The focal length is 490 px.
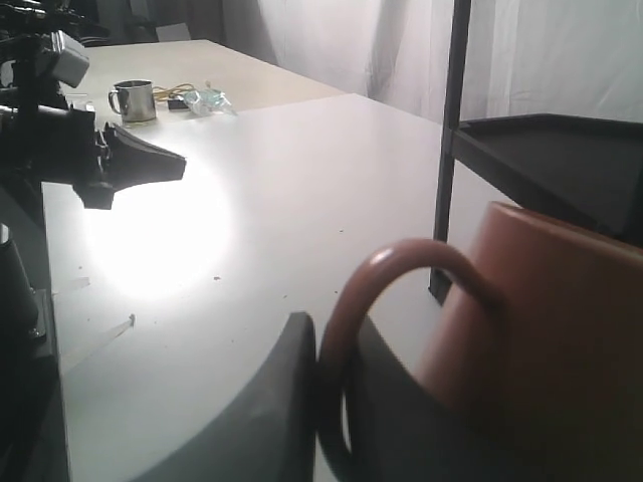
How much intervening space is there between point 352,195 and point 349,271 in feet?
0.754

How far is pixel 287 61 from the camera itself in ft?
7.659

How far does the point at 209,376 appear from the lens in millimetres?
431

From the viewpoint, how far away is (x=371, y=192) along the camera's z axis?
31.12 inches

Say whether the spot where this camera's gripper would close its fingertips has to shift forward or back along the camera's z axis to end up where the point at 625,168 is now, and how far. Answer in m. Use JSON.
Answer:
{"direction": "forward", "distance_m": 0.239}

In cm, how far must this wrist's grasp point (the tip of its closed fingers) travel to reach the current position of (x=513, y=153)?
32.3

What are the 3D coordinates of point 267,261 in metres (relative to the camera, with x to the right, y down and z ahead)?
(-0.064, 0.049, 0.603)

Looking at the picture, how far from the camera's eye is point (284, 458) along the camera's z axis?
0.064m

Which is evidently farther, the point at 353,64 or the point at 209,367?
the point at 353,64

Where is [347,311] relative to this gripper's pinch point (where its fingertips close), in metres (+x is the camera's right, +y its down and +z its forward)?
(0.004, -0.016, -0.024)

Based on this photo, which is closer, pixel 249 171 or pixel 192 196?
pixel 192 196

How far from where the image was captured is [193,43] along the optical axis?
2666mm

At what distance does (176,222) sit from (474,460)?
0.684 m

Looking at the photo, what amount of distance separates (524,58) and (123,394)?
1.020 meters

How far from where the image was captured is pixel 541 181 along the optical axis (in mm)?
333

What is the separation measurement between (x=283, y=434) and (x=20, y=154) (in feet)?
1.328

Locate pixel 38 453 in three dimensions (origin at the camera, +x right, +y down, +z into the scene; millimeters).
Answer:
(-210, 173, 373)

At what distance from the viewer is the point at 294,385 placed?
0.085 m

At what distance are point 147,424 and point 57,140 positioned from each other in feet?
0.775

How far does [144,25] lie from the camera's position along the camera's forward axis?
3516 millimetres

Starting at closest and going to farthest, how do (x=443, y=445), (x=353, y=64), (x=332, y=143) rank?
(x=443, y=445) < (x=332, y=143) < (x=353, y=64)

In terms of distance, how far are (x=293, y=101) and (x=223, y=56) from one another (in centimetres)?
96.1

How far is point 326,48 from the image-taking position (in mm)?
1938

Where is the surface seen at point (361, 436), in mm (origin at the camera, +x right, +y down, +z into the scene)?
(6, 31, 72)

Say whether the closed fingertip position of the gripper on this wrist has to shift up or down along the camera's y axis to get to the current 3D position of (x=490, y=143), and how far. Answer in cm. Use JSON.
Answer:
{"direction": "up", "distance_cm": 10.0}

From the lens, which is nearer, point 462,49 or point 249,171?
point 462,49

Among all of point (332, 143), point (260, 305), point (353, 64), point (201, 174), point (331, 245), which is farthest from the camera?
point (353, 64)
